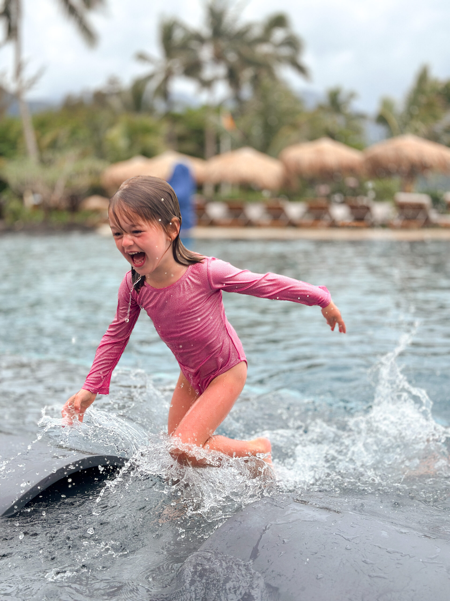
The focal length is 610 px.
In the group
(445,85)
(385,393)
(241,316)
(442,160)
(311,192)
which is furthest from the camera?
(445,85)

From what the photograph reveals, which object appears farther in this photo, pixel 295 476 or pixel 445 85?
pixel 445 85

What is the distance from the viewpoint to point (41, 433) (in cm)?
308

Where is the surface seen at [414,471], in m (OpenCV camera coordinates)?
(1.00, 0.91, 3.22)

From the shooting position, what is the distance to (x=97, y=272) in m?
11.7

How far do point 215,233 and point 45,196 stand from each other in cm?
1016

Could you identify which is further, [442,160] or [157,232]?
[442,160]

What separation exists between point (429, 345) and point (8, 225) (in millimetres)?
22459

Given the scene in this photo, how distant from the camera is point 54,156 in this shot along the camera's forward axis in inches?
1101

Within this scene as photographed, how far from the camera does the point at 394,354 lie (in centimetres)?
536

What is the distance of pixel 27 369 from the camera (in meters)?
5.38

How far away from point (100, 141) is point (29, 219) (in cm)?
659

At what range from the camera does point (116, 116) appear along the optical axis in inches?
1594

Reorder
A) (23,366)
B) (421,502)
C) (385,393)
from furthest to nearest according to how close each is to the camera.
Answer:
(23,366) → (385,393) → (421,502)

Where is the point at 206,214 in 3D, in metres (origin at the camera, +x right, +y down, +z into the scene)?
(-0.69, -3.18, 22.52)

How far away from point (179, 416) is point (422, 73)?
40163 millimetres

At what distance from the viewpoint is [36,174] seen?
84.3ft

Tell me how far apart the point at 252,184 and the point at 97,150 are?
9486mm

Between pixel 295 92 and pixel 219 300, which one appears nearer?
pixel 219 300

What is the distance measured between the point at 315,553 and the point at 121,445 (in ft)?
4.29

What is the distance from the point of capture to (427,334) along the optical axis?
21.7ft

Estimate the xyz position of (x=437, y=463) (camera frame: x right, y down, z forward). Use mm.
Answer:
(1158, 883, 3299)

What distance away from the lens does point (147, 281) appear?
263 cm
